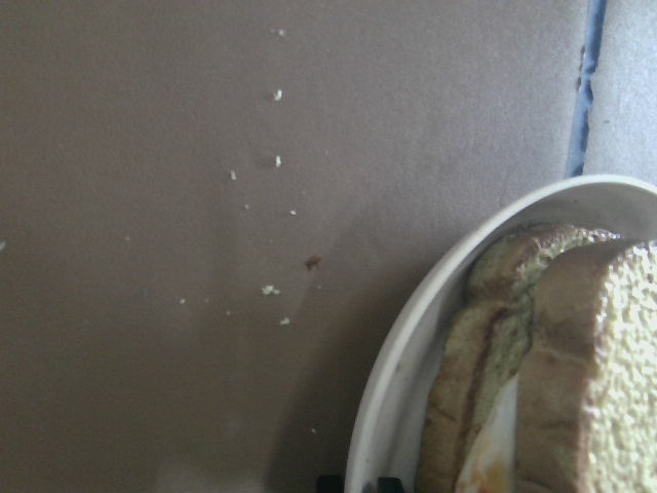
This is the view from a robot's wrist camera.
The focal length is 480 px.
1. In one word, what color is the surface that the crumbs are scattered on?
Brown
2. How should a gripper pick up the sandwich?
Grip it gently from the sides so the soft bread isn't crushed and the filling stays in.
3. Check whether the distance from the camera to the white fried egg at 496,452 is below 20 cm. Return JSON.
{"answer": true}
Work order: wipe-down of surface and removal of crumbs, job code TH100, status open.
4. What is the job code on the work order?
The job code is TH100.
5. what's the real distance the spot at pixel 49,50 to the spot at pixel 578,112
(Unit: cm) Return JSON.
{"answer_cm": 18.8}
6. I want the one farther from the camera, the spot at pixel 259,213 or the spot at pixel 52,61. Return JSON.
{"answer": "spot at pixel 259,213"}
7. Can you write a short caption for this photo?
A sandwich sits in a pale round container beside scattered crumbs on a brown surface.
